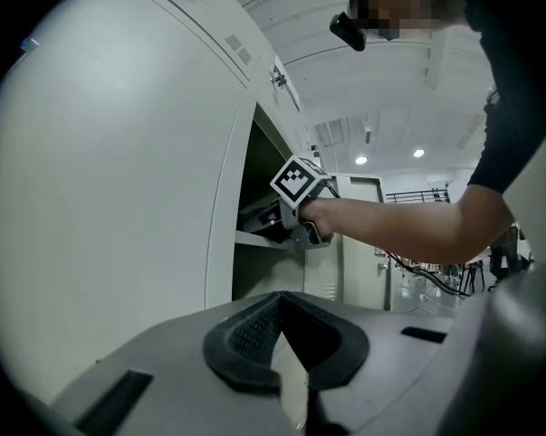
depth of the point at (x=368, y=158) Depth: 4.749 metres.
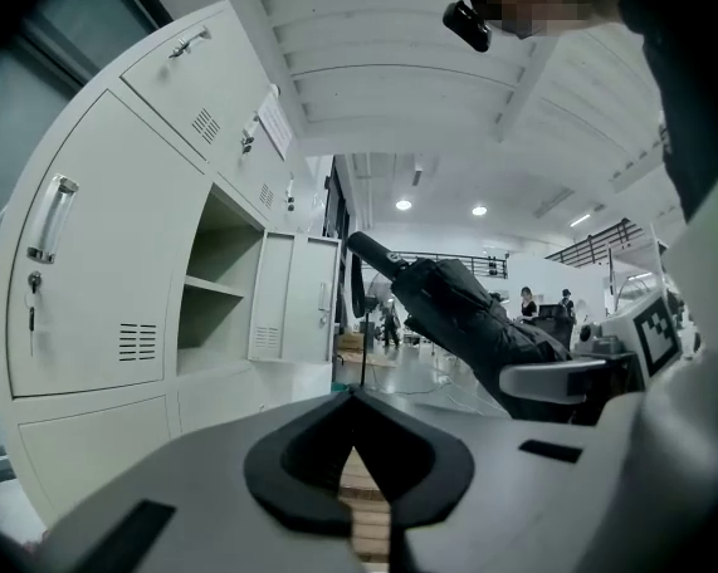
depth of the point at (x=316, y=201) Depth: 1.096 metres.
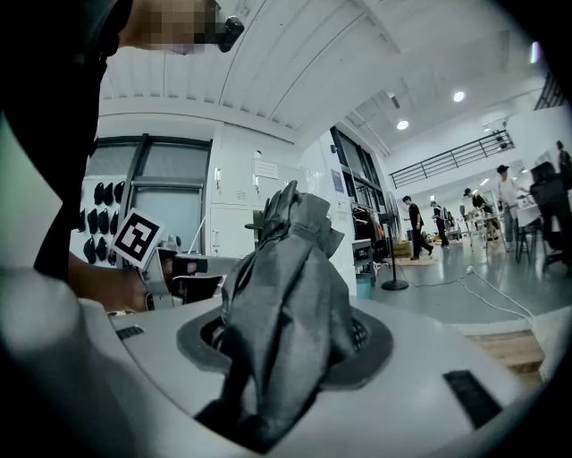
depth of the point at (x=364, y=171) Depth: 4.448 metres.
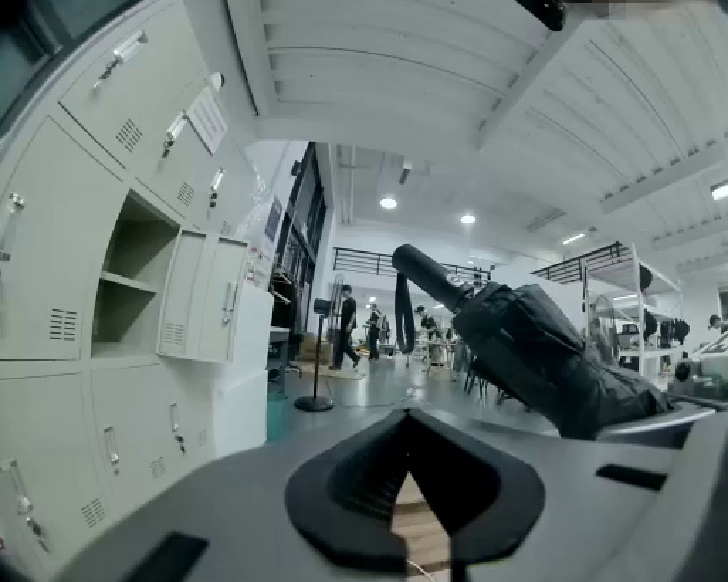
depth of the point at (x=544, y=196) Depth: 1.701 metres.
